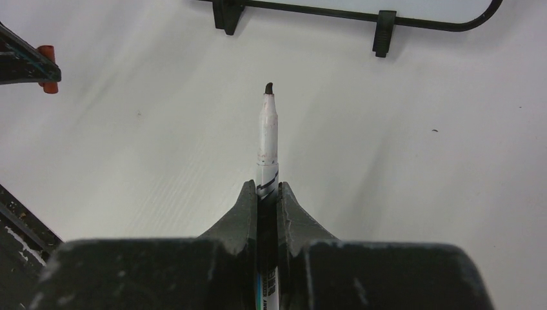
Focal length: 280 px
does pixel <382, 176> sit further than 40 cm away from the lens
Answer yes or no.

no

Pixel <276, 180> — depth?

11.9 cm

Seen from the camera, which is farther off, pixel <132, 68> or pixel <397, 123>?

pixel <132, 68>

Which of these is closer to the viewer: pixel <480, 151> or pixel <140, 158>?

pixel <480, 151>

